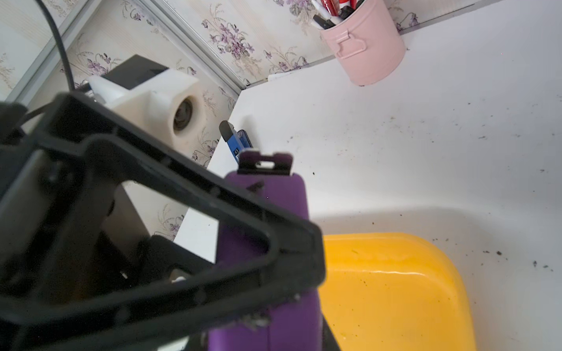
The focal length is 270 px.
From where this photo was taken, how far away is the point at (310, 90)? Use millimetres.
Looks like 550 mm.
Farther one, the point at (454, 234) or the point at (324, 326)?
The point at (454, 234) is deeper.
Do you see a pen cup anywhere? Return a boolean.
true
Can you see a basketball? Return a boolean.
false
